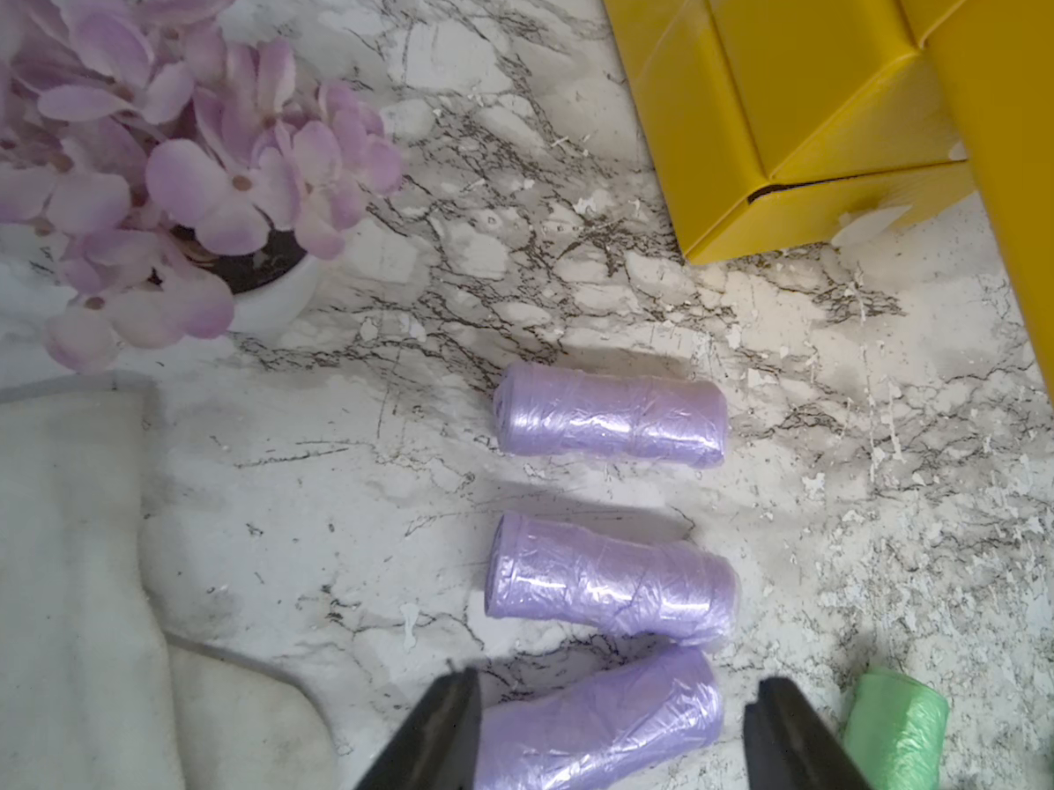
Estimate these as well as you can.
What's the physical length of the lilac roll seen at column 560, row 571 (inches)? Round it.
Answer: 4
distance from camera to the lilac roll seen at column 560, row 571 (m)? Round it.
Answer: 0.22
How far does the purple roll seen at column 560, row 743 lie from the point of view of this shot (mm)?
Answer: 210
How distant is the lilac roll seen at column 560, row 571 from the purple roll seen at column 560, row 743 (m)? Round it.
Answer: 0.05
